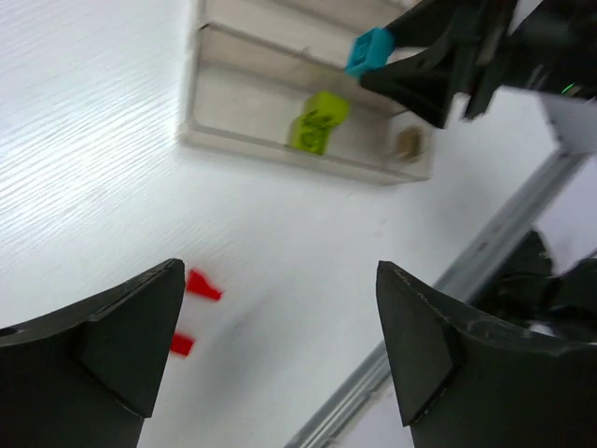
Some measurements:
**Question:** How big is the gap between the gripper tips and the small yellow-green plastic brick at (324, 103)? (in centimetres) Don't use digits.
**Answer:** Twenty-three centimetres

